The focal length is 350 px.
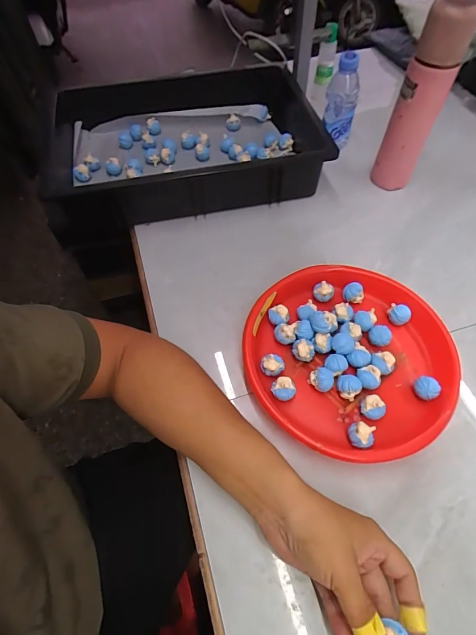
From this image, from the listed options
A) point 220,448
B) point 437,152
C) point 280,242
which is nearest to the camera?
point 220,448

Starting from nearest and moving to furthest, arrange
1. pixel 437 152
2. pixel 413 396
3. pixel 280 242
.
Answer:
pixel 413 396
pixel 280 242
pixel 437 152

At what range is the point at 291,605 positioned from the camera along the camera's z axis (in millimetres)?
327

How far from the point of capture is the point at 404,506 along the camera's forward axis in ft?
1.201

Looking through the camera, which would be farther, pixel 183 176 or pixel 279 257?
pixel 279 257

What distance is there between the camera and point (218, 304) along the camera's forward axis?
19.80 inches

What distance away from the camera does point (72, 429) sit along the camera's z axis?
3.773ft

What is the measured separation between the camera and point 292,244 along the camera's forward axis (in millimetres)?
569

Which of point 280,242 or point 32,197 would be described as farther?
point 32,197

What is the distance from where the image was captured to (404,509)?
1.196 ft

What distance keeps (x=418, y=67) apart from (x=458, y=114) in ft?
0.989

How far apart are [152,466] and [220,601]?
35.1cm

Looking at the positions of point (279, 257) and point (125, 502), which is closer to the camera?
point (279, 257)

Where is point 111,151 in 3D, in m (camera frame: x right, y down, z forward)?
(-0.245, -0.321, 0.678)

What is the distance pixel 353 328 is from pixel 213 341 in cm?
18.6

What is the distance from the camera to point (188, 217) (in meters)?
0.587

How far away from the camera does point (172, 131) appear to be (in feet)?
2.327

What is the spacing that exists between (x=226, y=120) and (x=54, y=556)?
0.740 m

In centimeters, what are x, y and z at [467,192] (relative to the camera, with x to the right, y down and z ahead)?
(39.2, -21.4, 60.0)

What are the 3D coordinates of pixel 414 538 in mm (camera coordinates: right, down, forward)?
(177, 221, 351)

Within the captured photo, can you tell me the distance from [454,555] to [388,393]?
167mm

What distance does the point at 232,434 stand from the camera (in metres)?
0.341

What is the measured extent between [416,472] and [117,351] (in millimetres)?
350
